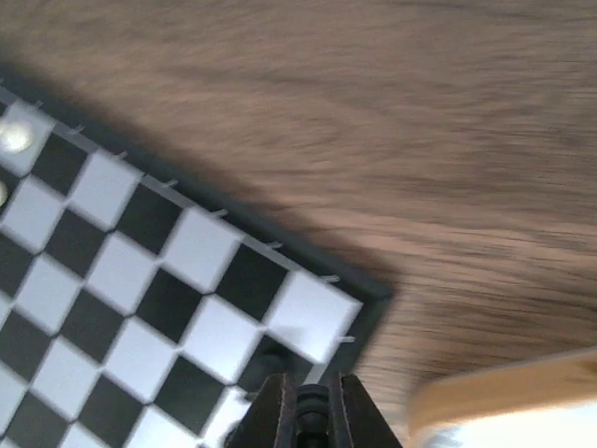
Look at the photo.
<question>Estimate the real-world distance between the surface at (420, 378) and the surface at (82, 70). Measure in inches. Just the number.</question>
<answer>10.0</answer>
<question>Estimate the real-world distance between the surface at (295, 348) and the surface at (362, 222). Measure in inches. Just the number.</question>
<answer>2.7</answer>
<question>Estimate the real-world distance between the surface at (411, 45) and the surface at (49, 279). Measure in inches. Just the number.</question>
<answer>8.8</answer>
<question>closer one? the surface at (411, 45) / the surface at (82, 70)</question>
<answer>surface at (411, 45)</answer>
<question>Give me the range from the camera to the surface at (295, 348). Measure in inches. Just the number.</question>
<answer>8.1</answer>
